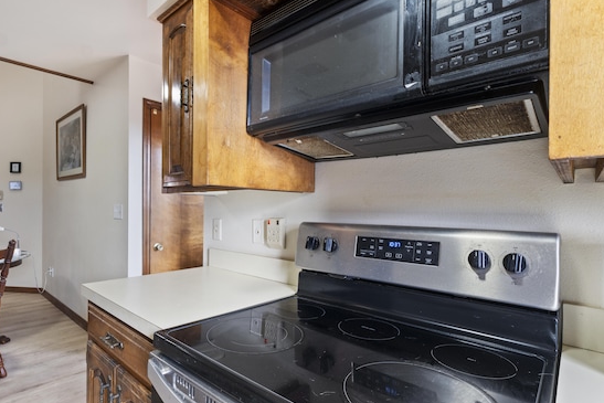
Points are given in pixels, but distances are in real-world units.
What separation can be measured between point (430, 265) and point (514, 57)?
0.51m

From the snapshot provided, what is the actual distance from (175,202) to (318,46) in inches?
93.1

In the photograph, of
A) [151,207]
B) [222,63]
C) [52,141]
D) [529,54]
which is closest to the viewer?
[529,54]

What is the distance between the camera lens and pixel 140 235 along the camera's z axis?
261cm

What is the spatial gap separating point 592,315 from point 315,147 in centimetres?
81

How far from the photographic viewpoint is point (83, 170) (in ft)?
10.4

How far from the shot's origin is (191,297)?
1097mm

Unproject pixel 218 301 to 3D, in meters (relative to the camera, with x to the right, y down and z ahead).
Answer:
(-0.27, 0.33, 1.05)

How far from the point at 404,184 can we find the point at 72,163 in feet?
12.0

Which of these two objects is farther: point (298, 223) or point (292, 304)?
point (298, 223)

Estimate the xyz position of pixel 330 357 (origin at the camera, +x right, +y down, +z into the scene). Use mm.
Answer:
(60, 330, 693)

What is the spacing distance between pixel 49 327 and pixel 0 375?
3.15 feet

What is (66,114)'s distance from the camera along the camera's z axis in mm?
3555

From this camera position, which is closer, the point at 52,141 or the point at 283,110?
the point at 283,110

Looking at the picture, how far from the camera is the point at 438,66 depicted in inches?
25.9

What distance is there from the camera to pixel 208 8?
38.1 inches

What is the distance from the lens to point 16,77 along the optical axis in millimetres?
4199

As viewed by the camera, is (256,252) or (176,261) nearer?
(256,252)

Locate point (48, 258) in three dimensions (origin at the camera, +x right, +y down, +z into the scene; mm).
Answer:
(-3203, 724, 4000)

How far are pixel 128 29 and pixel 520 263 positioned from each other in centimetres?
256

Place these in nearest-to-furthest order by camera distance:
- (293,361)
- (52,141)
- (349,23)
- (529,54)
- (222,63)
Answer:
(529,54)
(293,361)
(349,23)
(222,63)
(52,141)

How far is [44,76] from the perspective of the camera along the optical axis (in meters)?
4.05

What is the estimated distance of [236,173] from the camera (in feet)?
3.34
